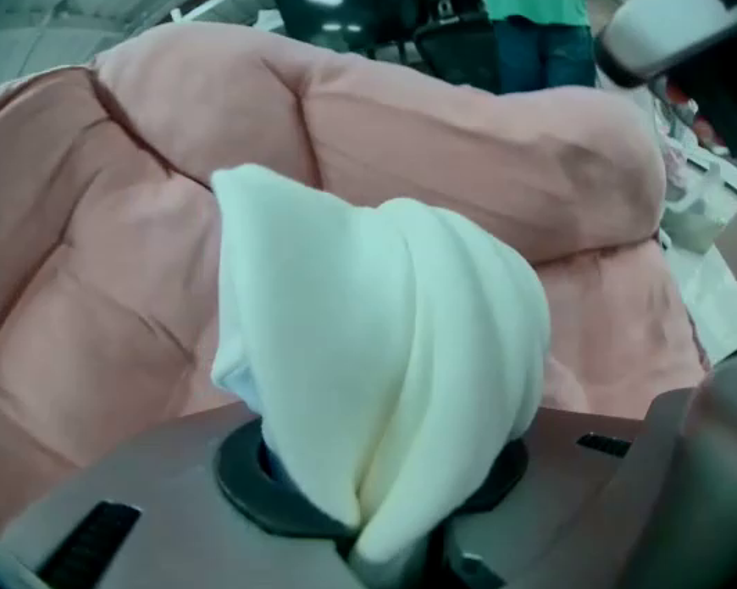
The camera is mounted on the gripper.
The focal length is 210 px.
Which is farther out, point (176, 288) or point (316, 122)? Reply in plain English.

Between point (176, 288) and point (316, 122), the one lying at greater depth is point (316, 122).

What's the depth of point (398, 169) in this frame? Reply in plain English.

Measured from the camera, point (398, 169) is 13.9 centimeters away.

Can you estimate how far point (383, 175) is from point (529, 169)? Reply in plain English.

Point (529, 169) and point (383, 175) sit about 10.9 centimeters from each other.

